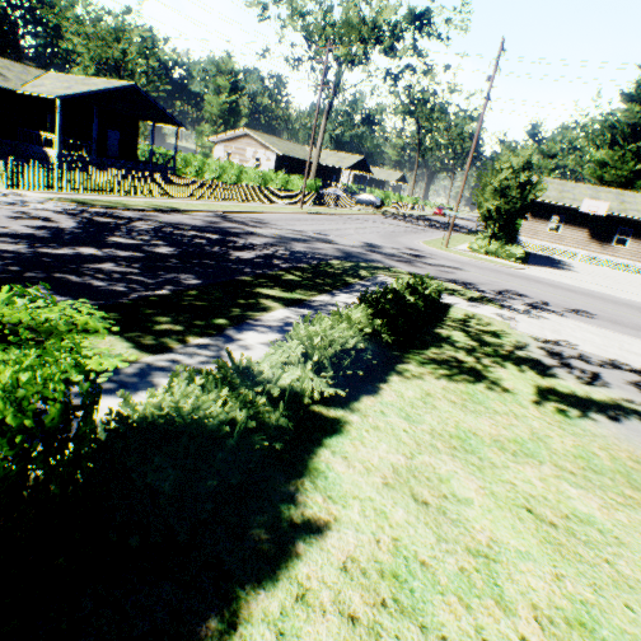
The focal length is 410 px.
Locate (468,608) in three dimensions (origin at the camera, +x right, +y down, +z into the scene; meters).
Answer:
(1.17, 2.26, 3.37)

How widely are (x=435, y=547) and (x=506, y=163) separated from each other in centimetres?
2443

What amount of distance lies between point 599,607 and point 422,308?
6455 millimetres

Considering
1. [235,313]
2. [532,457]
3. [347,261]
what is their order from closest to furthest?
[532,457] → [235,313] → [347,261]

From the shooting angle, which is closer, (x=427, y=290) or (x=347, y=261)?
(x=427, y=290)

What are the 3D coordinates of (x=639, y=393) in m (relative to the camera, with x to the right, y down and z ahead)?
(6.55, 1.48, 8.40)

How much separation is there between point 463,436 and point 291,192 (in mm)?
31060

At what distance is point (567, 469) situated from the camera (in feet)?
17.7

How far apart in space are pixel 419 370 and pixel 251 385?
3.88 m

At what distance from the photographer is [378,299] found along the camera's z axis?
7901mm

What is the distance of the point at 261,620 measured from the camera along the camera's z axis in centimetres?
300

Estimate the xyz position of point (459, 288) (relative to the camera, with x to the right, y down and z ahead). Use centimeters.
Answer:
(500, -120, 1449)

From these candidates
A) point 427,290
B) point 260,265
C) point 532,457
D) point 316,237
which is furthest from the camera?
point 316,237

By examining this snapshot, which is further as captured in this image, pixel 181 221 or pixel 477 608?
pixel 181 221

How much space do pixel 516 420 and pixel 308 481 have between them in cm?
377

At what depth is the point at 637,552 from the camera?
14.0ft

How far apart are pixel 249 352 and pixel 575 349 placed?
8651 millimetres

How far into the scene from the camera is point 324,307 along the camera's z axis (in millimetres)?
9530

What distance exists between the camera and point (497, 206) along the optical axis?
24.2m

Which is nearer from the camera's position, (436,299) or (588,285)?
(436,299)

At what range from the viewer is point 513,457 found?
543 centimetres

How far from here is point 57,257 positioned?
31.3 ft

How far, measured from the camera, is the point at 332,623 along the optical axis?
10.1ft
